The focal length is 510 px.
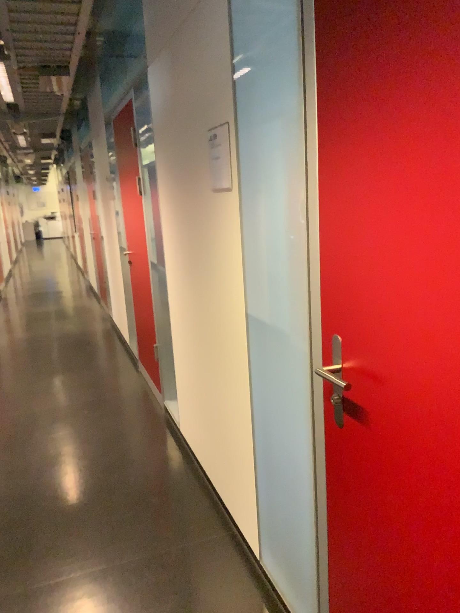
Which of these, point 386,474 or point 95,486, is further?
point 95,486

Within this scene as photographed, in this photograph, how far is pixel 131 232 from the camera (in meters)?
3.95

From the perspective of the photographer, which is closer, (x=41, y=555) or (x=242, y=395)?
(x=242, y=395)

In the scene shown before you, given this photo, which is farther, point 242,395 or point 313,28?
point 242,395

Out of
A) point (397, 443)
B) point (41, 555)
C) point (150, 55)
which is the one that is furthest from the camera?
point (150, 55)

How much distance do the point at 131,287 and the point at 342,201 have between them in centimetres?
340

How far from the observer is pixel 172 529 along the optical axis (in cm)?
231

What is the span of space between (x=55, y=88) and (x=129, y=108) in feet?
1.61

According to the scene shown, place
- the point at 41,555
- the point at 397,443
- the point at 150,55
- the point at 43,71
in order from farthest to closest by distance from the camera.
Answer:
the point at 43,71 > the point at 150,55 > the point at 41,555 > the point at 397,443

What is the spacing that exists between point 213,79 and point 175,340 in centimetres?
160

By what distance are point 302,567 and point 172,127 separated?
1.93 m

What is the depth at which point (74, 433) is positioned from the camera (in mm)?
3324

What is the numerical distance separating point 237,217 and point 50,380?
3160mm

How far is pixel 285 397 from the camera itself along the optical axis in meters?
1.57

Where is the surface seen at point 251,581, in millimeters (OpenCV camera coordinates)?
(87, 1089, 1979)

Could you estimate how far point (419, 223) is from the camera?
889mm

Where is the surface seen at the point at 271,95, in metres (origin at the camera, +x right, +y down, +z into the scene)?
(0.11, -0.55, 1.39)

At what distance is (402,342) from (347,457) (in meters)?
0.40

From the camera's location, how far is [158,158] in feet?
8.89

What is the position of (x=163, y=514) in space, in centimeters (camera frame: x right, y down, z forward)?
(-31, 102, 242)

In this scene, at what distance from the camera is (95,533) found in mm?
2307

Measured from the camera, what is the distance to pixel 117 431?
3.33m

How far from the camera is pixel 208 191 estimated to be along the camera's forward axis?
203cm
